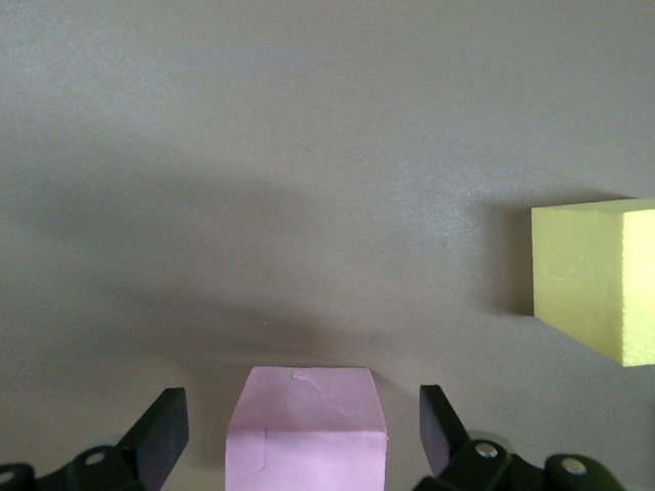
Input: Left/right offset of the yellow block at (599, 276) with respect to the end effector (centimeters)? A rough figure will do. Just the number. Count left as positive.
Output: -12
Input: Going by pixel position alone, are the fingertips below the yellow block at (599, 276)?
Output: yes
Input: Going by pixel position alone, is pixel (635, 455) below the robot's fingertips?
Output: yes
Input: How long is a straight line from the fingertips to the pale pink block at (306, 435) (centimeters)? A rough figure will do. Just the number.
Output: 2
